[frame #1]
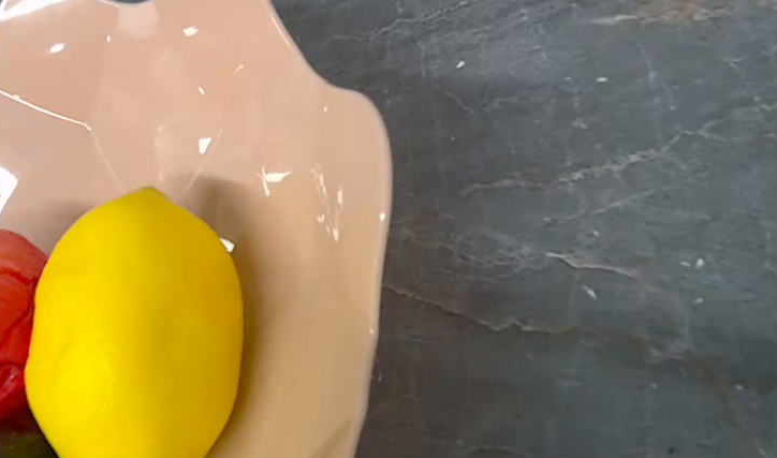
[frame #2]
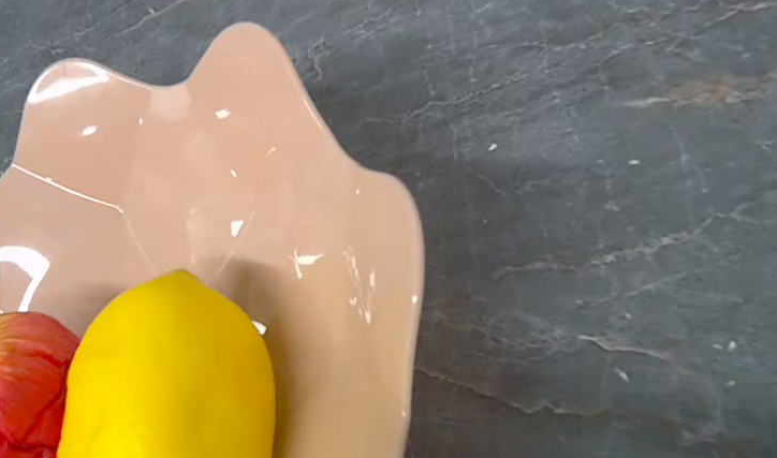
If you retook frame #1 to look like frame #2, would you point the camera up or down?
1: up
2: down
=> 1
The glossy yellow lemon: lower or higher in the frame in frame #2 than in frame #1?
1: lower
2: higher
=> 1
